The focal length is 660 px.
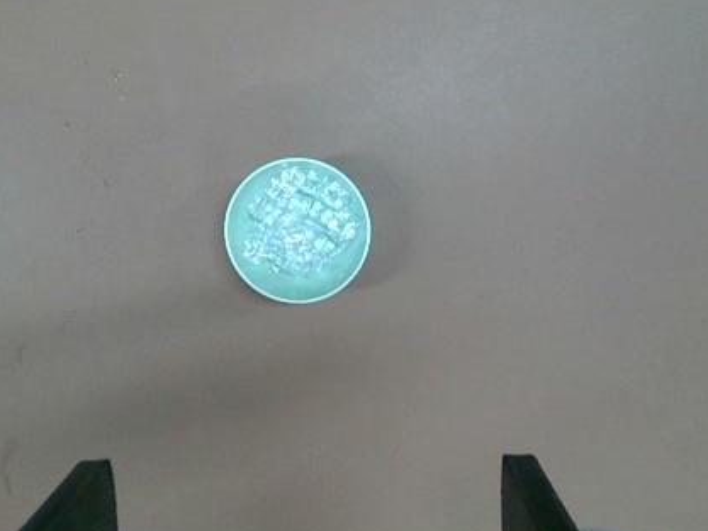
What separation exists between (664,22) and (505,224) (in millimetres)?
245

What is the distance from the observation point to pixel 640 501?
0.693 m

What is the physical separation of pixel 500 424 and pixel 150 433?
360 millimetres

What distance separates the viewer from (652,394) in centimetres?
67.3

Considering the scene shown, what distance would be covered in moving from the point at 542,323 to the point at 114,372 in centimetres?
43.7

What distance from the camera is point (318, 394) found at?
677mm

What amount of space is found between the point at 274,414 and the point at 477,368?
21.2cm

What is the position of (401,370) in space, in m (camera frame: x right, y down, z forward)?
(0.048, 0.106, 0.672)

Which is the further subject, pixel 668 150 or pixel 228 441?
pixel 228 441

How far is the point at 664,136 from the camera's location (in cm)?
63.1

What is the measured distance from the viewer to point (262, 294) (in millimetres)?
666

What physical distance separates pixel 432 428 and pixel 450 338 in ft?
0.316

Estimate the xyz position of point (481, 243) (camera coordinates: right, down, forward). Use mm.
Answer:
(126, -22, 650)

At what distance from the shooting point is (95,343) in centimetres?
67.1

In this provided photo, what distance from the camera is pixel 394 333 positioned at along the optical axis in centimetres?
66.5

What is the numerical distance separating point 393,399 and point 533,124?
12.11 inches

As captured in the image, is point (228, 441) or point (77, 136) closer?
point (77, 136)

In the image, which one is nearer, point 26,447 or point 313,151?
point 313,151

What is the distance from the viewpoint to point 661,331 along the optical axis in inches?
26.06

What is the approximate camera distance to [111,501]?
16.0 centimetres

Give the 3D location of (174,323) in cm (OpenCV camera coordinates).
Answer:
(-18.2, 5.8, 66.7)
